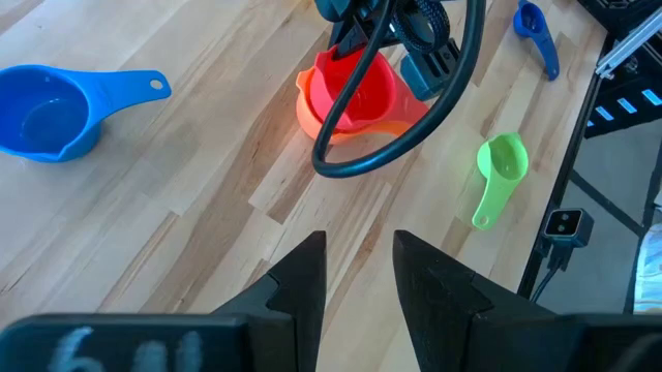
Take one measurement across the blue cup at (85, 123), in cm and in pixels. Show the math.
Physical span ≈ 7.0 cm
Endpoints: (85, 71), (85, 153)
Apparent span = 153 - 71 = 82 px
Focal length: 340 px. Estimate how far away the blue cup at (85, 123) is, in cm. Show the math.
Distance from the camera = focal length · physical span / apparent span = 340 · 7.0 / 82 = 29.0 cm
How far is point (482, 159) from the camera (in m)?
0.45
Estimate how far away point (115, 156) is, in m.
0.32
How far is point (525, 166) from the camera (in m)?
0.44
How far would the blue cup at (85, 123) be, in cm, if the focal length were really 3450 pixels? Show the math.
Distance from the camera = focal length · physical span / apparent span = 3450 · 7.0 / 82 = 294.5 cm
